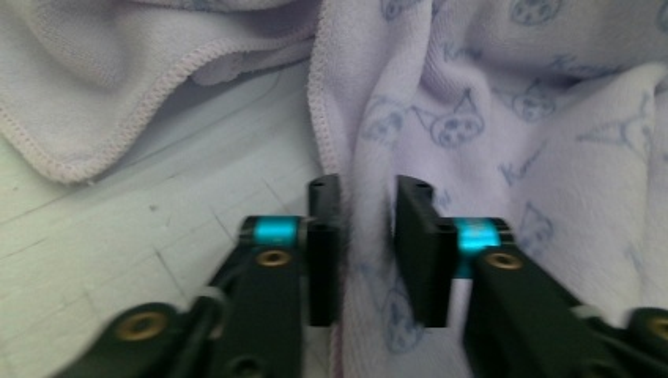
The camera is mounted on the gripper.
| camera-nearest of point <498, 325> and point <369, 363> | point <498, 325> |
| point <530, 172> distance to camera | 4.9 inches |
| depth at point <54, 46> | 4.4 inches |
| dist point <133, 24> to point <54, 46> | 1.1 inches |
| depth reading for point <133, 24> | 4.4 inches |
